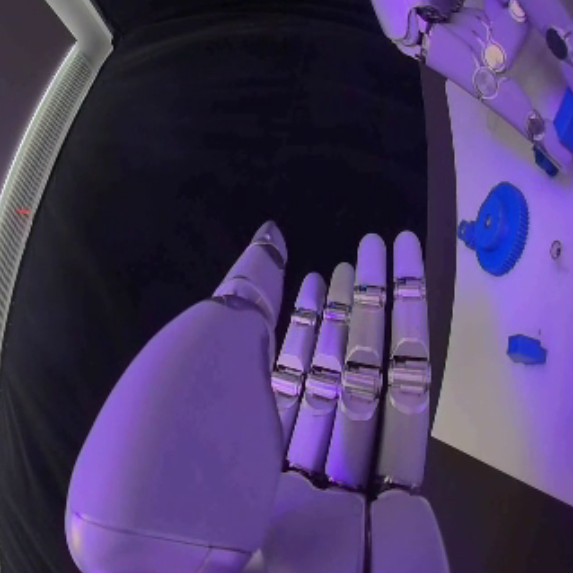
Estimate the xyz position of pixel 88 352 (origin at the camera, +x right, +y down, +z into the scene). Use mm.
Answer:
(-615, 155, 586)

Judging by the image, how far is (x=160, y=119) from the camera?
0.77 meters

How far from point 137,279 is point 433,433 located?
72.1cm

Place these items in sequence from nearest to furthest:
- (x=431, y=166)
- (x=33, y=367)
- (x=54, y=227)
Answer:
(x=431, y=166), (x=33, y=367), (x=54, y=227)

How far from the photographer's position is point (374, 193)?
584 millimetres

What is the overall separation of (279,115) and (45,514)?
142.5cm

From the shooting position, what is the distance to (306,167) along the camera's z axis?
0.62m

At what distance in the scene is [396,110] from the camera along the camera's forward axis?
643mm

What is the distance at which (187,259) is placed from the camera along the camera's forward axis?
607 millimetres

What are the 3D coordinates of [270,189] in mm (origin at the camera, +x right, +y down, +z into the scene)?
(-37, -201, 621)

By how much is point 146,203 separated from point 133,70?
2.664 ft

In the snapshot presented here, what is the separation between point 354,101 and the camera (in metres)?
0.67

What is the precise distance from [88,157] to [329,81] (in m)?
1.01

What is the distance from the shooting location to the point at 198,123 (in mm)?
725

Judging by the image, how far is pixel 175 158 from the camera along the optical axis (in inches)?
27.60

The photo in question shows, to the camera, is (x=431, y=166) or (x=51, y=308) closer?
(x=431, y=166)

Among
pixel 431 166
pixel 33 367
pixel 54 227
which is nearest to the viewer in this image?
pixel 431 166

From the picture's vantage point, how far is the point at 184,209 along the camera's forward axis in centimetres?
64.6

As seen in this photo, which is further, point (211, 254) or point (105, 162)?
point (105, 162)

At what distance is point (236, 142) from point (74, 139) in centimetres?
100.3

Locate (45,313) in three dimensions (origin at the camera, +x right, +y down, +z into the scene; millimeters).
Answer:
(-936, 54, 648)

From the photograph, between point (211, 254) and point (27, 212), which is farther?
point (27, 212)

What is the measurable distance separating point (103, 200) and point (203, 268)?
528 millimetres
